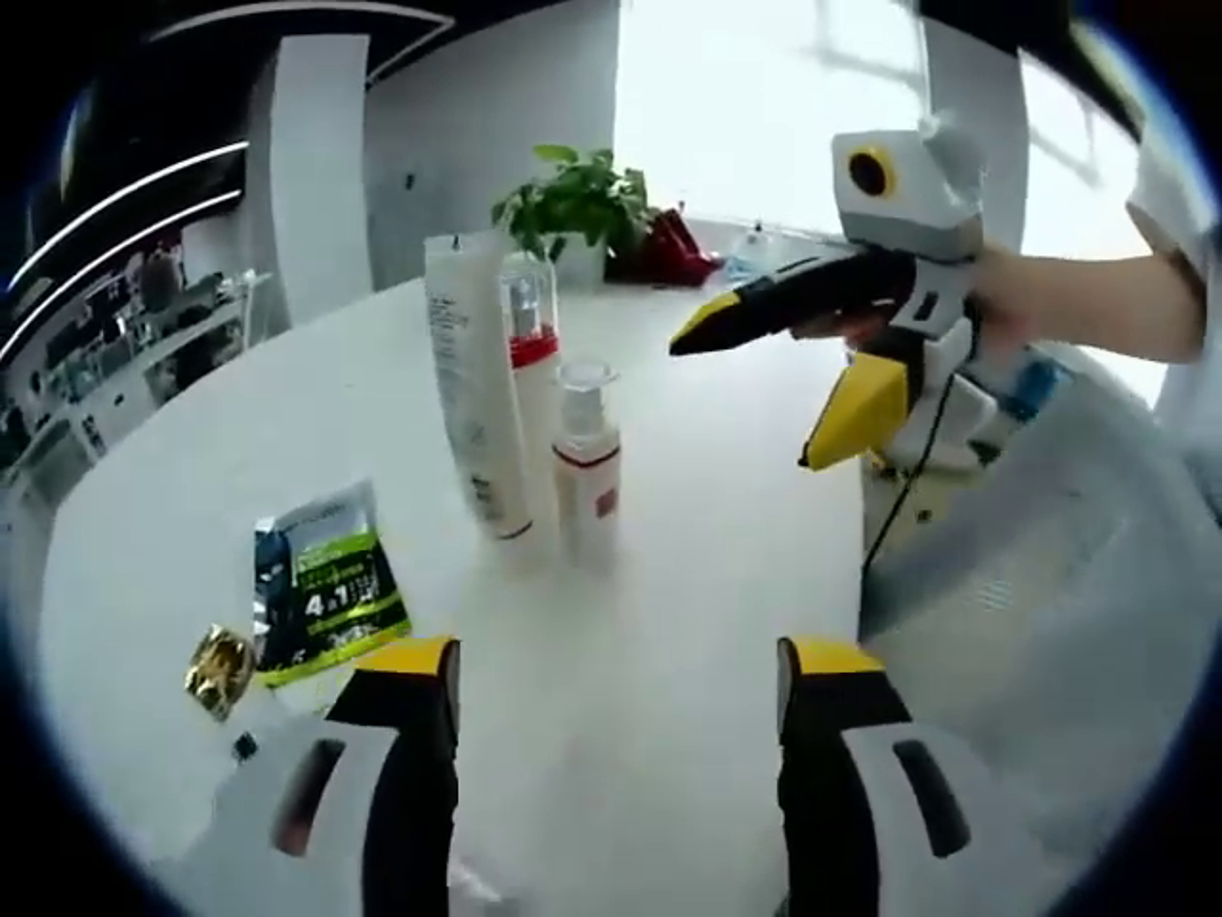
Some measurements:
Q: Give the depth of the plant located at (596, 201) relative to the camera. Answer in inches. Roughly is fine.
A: about 29in
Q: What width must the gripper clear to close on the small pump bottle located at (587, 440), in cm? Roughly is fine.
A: about 3cm
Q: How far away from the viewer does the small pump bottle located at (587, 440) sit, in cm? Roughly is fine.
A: about 19cm
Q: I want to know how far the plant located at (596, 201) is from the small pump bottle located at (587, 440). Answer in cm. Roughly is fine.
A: about 77cm
